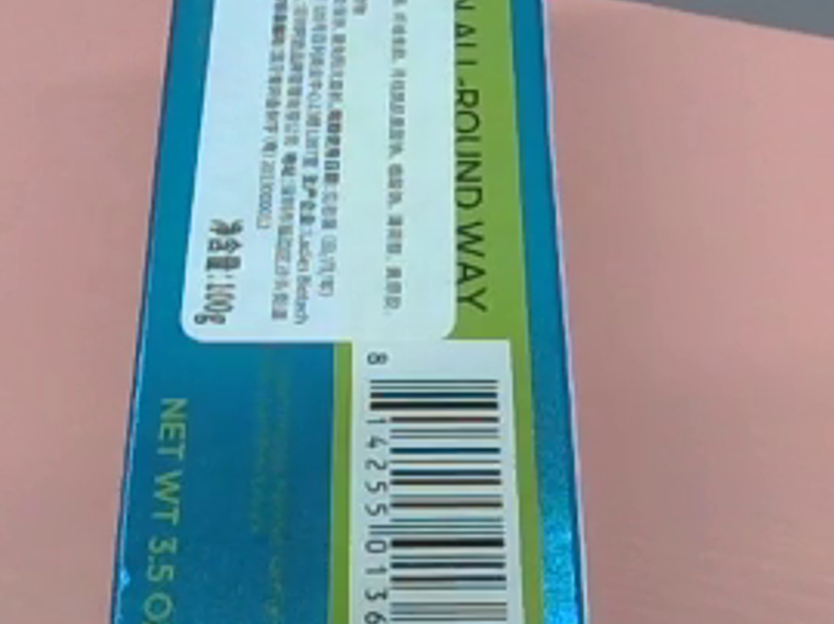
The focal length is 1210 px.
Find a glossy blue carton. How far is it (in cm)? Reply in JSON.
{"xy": [350, 619], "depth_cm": 11.5}
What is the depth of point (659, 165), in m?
0.245
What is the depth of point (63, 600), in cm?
21.0
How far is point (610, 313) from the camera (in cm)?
23.0
